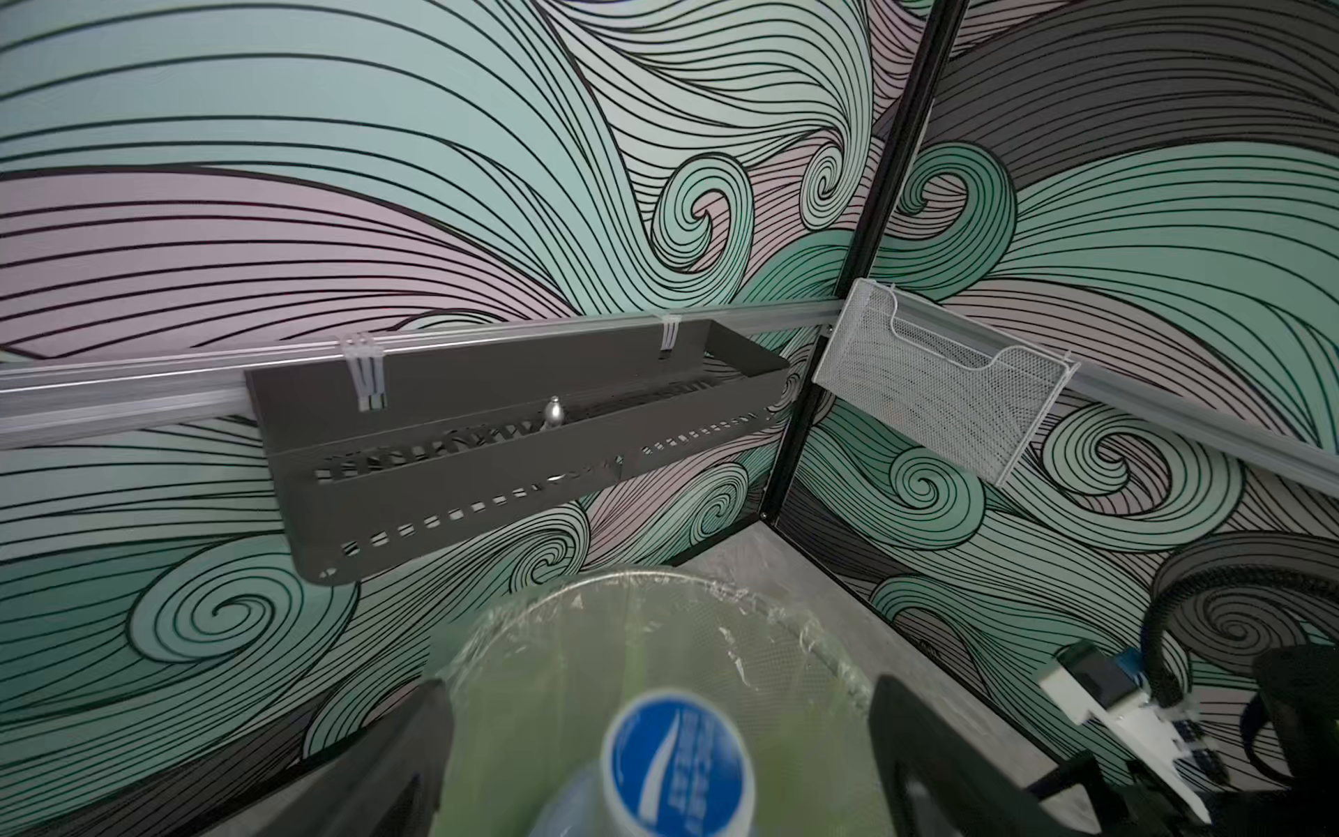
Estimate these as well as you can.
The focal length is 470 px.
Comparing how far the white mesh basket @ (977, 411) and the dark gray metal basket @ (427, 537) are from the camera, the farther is the white mesh basket.
